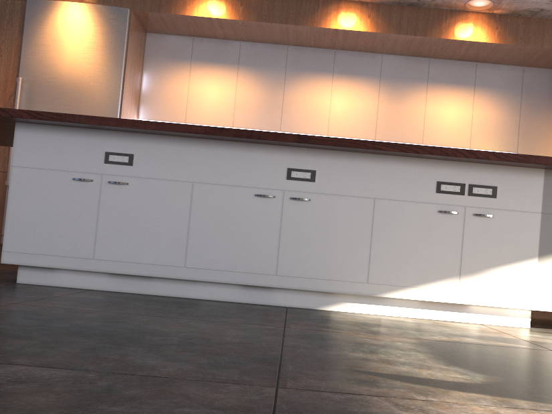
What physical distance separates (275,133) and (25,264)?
1.58 meters

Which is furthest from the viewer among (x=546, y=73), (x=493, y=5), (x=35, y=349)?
(x=546, y=73)

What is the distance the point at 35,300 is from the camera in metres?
2.64

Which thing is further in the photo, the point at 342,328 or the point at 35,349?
the point at 342,328

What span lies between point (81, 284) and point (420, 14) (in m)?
3.98

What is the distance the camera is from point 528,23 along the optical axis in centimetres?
556

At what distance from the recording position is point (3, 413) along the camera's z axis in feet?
3.15

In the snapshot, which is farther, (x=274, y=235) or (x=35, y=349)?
(x=274, y=235)

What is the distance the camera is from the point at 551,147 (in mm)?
6001

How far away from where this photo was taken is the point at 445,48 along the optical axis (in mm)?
5817

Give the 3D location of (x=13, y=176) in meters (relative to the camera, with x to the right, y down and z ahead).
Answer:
(-1.48, -0.17, 3.43)

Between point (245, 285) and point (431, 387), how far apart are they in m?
2.04

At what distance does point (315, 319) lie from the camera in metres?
2.80

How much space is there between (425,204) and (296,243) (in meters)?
0.76

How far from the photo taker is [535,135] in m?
6.02

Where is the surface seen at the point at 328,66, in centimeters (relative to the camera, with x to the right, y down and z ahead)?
(54, -144, 614)

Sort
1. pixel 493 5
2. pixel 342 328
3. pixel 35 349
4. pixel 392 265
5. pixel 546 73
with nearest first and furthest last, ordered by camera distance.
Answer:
pixel 35 349
pixel 342 328
pixel 392 265
pixel 493 5
pixel 546 73

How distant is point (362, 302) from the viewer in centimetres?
337

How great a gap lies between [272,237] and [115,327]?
1.45 metres

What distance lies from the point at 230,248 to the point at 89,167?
3.02ft

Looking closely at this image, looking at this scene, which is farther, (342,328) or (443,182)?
(443,182)

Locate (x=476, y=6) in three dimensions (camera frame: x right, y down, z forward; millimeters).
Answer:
(1835, -1834, 5462)

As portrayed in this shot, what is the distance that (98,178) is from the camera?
3412 millimetres
